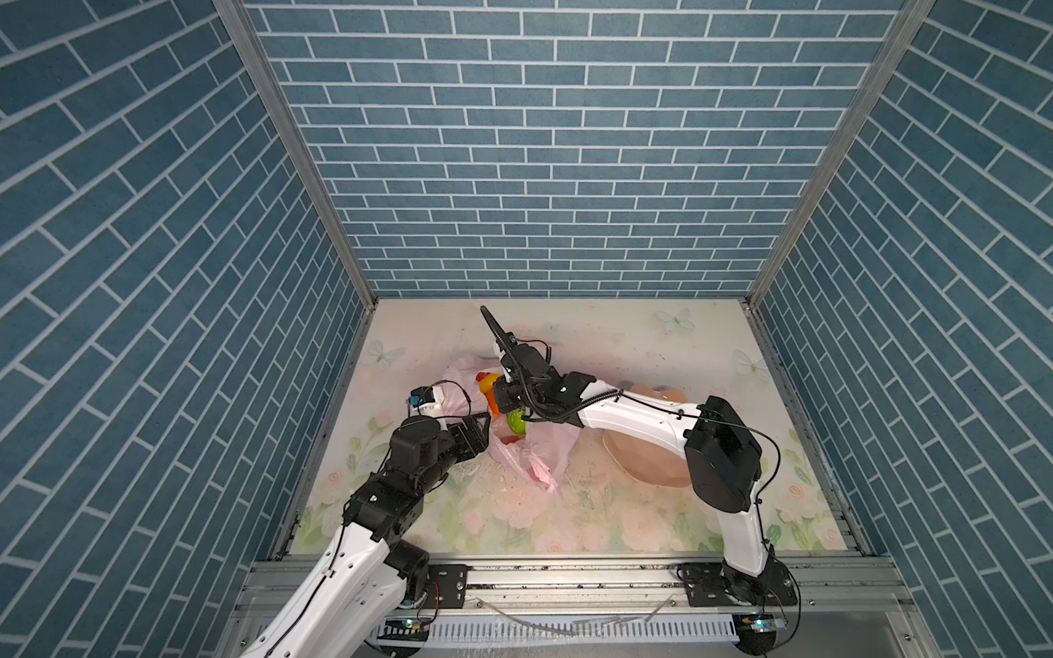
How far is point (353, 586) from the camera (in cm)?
49.5
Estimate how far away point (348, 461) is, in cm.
91.2
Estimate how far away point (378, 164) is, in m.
0.94
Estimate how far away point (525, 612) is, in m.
0.73
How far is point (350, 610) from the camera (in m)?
0.56
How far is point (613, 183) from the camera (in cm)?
98.6
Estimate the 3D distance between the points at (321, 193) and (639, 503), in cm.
102.4
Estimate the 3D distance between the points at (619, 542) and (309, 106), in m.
1.10
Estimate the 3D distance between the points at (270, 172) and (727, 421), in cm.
96.3
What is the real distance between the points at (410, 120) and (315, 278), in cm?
44.2
